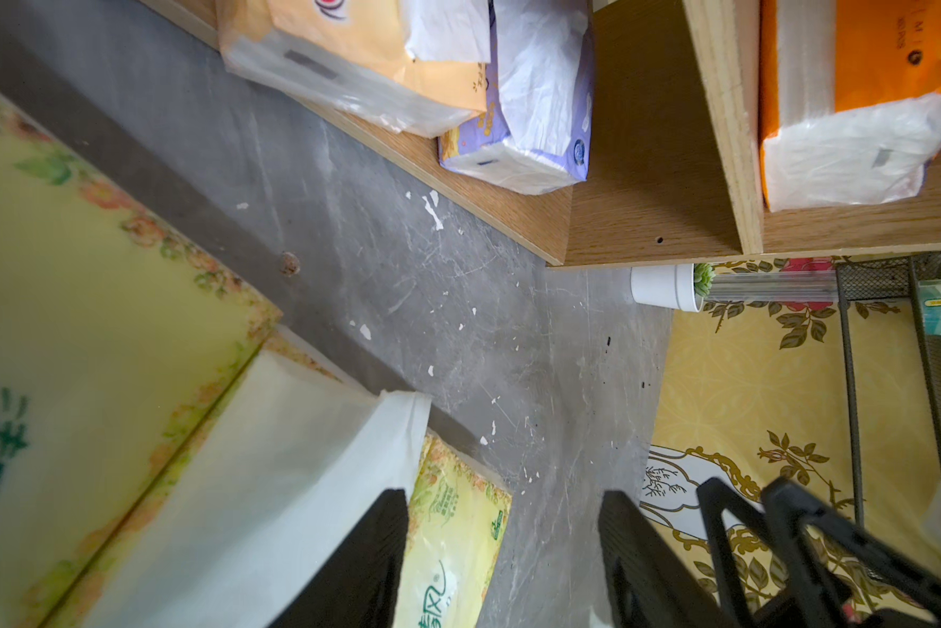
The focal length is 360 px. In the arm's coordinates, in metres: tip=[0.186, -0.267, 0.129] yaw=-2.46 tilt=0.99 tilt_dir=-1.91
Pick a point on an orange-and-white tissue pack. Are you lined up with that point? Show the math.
Orange-and-white tissue pack: pixel (871, 71)
Where the gripper would land if it went straight down: (365, 451)
Offset right in the image ~ 0.149 m
Offset up in the image ~ 0.147 m
Image right, in the arm's axes = (cos(yaw), sin(yaw)) = (cos(-2.46), sin(-2.46)) = (-0.777, -0.630)
Image up, in the arm's axes = (-sin(yaw), cos(yaw)) = (0.630, -0.777)
Move = offset right * image right + offset up * image up = 0.149 * (-0.777, -0.630) + 0.147 * (0.630, -0.777) = (-0.023, -0.208) m
Target = tip + move = (0.186, -0.267) + (-0.023, -0.208) = (0.163, -0.475) m
Distance to move = sqrt((-0.023)**2 + (-0.208)**2) = 0.209 m
Lined up (within 0.02 m)? 0.209 >= 0.02, so no
